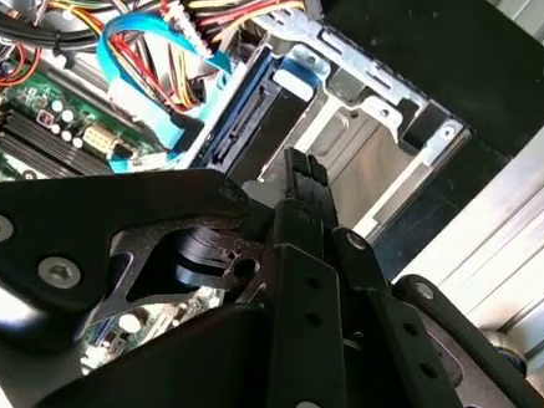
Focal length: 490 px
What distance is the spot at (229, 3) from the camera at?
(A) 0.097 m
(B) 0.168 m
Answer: B
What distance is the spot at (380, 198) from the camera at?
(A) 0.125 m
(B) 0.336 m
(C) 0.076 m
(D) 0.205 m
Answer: D
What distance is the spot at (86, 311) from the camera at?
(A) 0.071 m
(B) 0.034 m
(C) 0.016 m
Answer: A
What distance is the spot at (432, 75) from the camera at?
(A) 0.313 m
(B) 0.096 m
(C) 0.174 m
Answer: C
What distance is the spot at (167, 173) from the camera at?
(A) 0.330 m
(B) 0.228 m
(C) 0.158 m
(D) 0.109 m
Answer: D
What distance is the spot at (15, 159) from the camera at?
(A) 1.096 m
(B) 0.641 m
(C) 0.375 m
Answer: C
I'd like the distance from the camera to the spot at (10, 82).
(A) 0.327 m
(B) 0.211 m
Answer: A
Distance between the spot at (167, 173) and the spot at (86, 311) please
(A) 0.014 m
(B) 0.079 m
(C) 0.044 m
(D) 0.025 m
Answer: C
